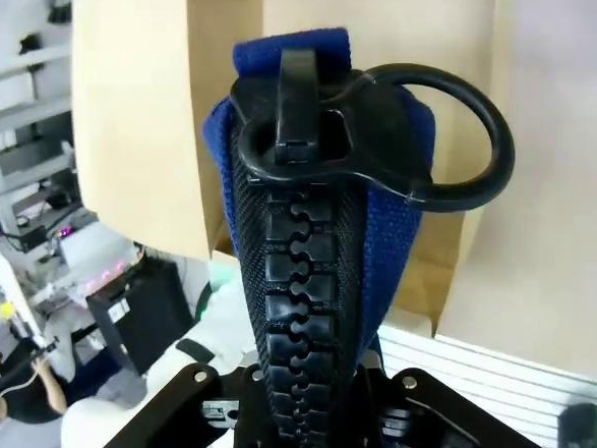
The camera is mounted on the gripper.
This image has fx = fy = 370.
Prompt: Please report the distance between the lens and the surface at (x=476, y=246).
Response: Measured from the camera, the surface at (x=476, y=246) is 26.8 cm away.

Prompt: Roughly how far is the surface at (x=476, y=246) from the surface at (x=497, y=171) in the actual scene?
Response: Between the surface at (x=476, y=246) and the surface at (x=497, y=171), the distance is 21.8 cm.

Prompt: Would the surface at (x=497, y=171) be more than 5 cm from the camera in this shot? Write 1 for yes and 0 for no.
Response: 1

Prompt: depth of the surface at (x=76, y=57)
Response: The z-distance from the camera to the surface at (x=76, y=57) is 29.4 cm.

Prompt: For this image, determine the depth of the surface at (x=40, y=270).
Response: Along the camera's viewing axis, the surface at (x=40, y=270) is 171.1 cm out.

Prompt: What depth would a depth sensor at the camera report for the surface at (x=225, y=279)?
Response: The image puts the surface at (x=225, y=279) at a depth of 61.7 cm.

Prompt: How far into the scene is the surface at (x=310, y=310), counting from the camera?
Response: The surface at (x=310, y=310) lies at roughly 7.0 cm from the camera.

